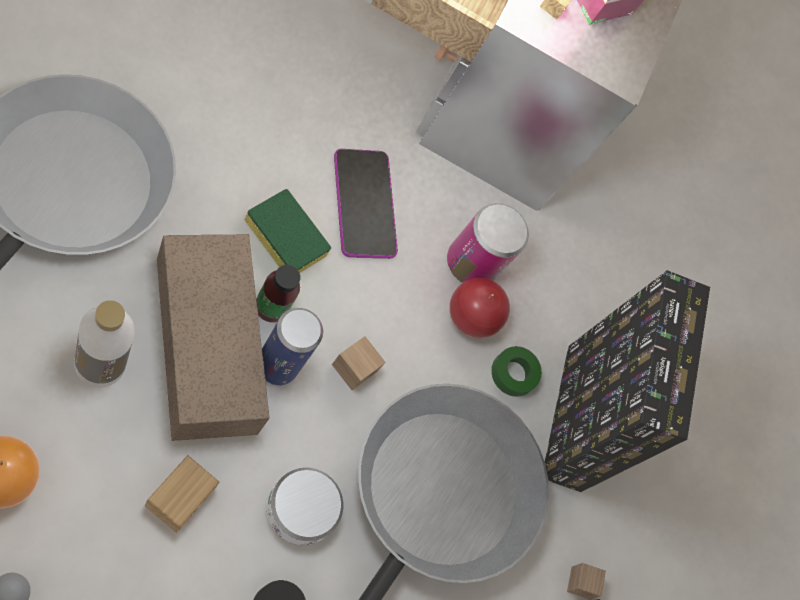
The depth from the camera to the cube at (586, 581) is 1.4 metres.
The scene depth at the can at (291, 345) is 1.3 metres.
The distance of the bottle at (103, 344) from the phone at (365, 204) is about 0.4 metres.
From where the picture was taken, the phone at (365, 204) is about 1.5 metres away.
